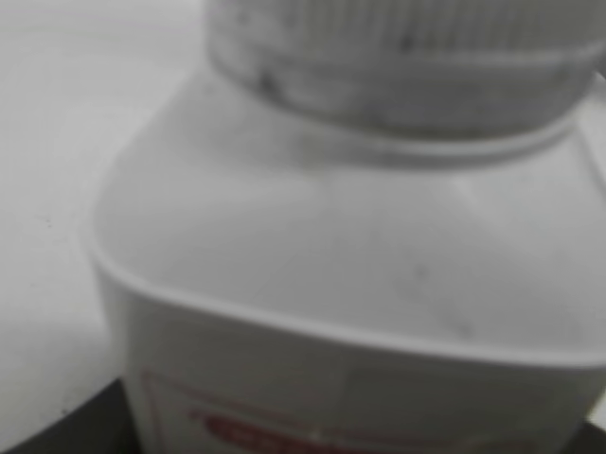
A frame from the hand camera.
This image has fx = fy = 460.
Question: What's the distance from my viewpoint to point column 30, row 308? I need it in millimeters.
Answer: About 160 mm.

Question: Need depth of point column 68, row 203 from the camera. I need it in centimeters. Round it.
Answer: About 20 cm.

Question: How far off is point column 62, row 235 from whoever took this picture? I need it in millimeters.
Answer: About 185 mm.

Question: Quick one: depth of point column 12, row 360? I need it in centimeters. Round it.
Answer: About 15 cm.

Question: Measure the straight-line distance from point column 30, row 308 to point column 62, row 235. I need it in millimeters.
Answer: About 35 mm.

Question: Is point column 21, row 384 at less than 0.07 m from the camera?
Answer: No.

